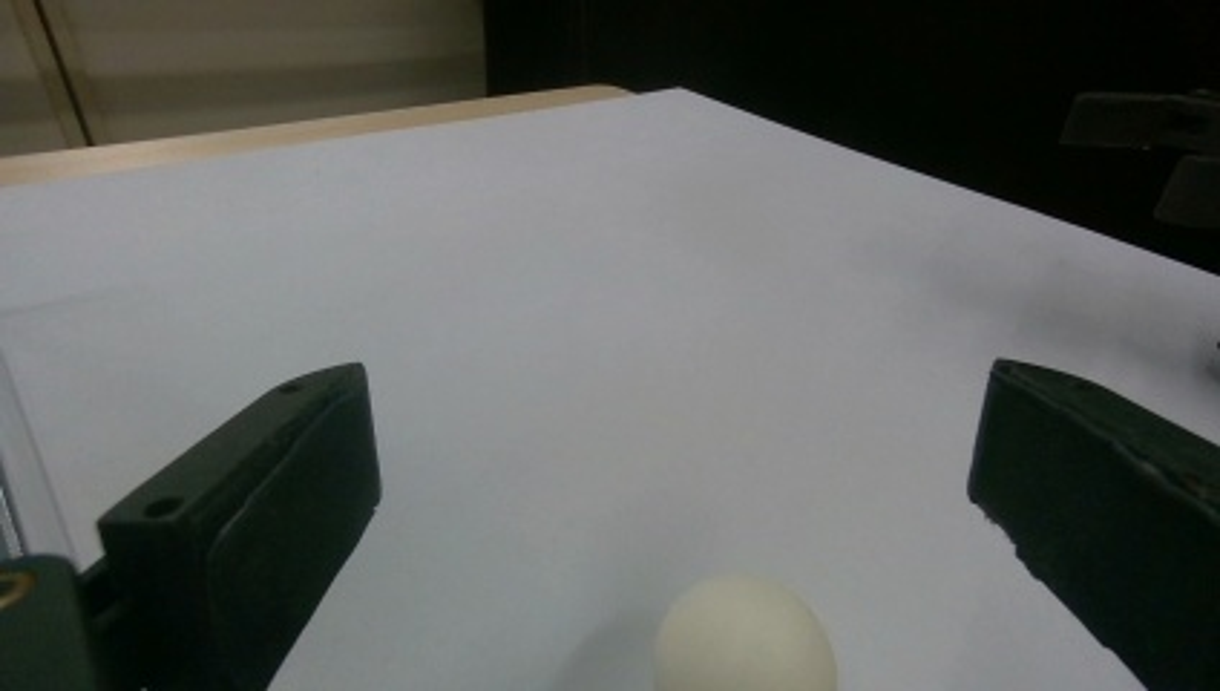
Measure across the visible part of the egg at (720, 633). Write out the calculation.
Actual span ≈ 3.7 cm
Endpoints: (657, 633), (827, 633)
Span in the image = 827 − 657 = 170 px
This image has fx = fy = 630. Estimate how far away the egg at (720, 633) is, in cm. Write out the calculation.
Distance = focal length × actual span / span in the image = 630 × 3.7 / 170 = 13.7 cm
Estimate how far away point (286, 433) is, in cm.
6.9
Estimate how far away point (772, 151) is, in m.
0.520
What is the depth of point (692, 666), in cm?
13.2
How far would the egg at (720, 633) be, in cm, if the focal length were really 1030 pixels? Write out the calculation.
Distance = focal length × actual span / span in the image = 1030 × 3.7 / 170 = 22.4 cm
